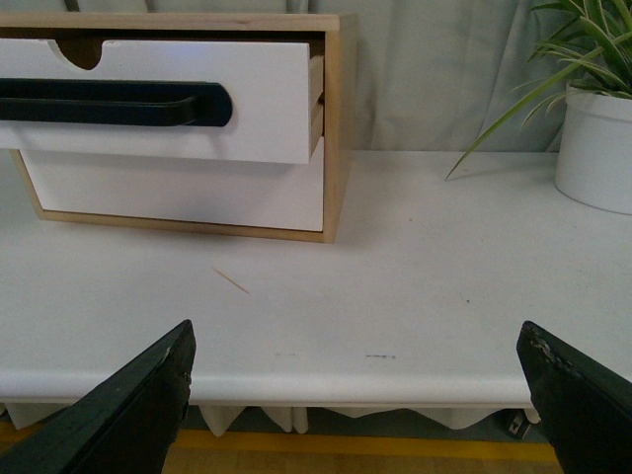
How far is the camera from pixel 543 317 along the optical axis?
31.8cm

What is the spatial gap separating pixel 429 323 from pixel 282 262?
0.149m

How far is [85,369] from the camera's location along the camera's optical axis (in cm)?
27.5

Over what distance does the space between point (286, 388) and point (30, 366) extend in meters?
0.186

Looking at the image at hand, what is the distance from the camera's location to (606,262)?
38.3 centimetres

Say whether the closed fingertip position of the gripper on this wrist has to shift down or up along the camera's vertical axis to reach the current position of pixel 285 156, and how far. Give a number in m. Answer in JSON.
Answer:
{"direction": "up", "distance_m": 0.083}

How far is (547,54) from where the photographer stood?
0.558 meters

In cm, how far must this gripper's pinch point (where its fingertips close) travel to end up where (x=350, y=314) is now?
22.5

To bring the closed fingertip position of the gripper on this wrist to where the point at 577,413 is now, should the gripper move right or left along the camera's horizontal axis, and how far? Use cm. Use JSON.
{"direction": "right", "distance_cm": 4.6}

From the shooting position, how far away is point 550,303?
1.090 ft

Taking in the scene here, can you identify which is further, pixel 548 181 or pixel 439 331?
pixel 548 181

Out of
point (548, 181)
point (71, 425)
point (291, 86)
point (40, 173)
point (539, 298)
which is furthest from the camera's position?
point (548, 181)

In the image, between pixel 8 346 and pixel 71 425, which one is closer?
pixel 71 425

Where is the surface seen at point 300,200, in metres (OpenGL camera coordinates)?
(-0.016, 0.041, -0.392)

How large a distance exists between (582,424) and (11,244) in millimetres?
512

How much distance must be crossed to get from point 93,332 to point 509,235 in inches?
16.26

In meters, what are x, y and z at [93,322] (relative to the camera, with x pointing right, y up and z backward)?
(-0.181, -0.065, -0.316)

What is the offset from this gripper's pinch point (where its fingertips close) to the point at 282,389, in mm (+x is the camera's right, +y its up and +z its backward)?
(-30, -77, -164)

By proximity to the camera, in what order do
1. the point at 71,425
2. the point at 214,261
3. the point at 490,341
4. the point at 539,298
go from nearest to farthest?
1. the point at 71,425
2. the point at 490,341
3. the point at 539,298
4. the point at 214,261

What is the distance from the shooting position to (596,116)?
43.8cm

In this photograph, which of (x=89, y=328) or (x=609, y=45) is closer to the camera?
(x=89, y=328)

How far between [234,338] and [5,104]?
239mm

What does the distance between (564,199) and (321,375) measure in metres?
0.421

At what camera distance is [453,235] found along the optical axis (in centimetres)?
42.9

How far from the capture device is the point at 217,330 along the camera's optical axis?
0.307 meters

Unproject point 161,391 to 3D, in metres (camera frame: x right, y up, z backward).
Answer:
(-0.032, -0.031, -0.082)

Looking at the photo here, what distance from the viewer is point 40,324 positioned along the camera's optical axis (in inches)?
12.41
